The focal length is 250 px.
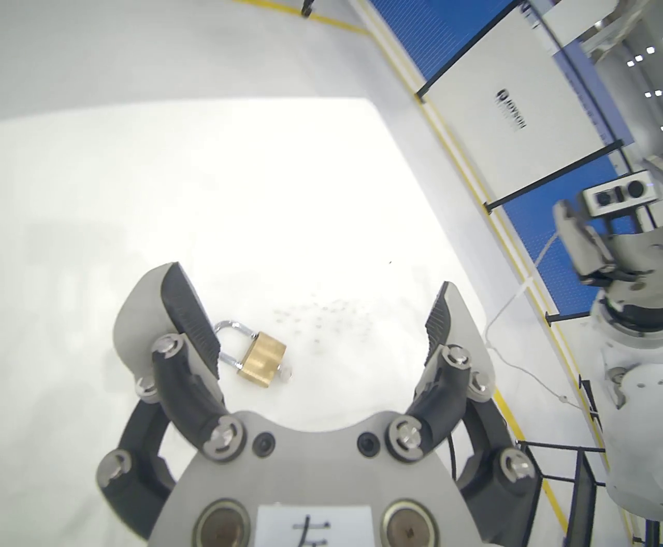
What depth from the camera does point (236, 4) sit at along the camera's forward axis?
140.0 cm

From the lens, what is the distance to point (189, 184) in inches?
10.34

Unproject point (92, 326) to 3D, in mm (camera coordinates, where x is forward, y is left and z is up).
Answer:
(188, 184, -42)

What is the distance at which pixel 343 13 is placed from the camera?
212.9 cm

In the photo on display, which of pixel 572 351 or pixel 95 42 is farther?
pixel 572 351

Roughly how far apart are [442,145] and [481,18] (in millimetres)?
1065

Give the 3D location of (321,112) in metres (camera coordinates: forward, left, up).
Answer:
(0.425, 0.002, 0.281)

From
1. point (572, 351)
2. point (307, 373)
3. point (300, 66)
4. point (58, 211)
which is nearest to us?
point (58, 211)

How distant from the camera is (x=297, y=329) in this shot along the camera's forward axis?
0.286 meters

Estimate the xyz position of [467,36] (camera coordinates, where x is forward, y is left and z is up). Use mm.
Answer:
(2036, -1299, 2123)

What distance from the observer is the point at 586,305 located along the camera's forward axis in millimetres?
2458

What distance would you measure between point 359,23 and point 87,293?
3236 millimetres

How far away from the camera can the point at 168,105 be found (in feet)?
0.895

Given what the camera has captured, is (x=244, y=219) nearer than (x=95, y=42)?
Yes

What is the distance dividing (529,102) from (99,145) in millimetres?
3020

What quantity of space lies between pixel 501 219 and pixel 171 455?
328.2 cm

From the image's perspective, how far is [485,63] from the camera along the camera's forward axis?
6.761ft

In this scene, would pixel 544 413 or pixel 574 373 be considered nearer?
pixel 544 413

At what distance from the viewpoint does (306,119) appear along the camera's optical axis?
398 millimetres

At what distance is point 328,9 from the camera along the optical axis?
6.504ft

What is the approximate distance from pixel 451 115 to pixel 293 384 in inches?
122.29

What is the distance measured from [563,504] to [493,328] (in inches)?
73.26

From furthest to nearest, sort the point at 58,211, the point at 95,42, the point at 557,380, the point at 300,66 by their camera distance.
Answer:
the point at 557,380
the point at 300,66
the point at 95,42
the point at 58,211
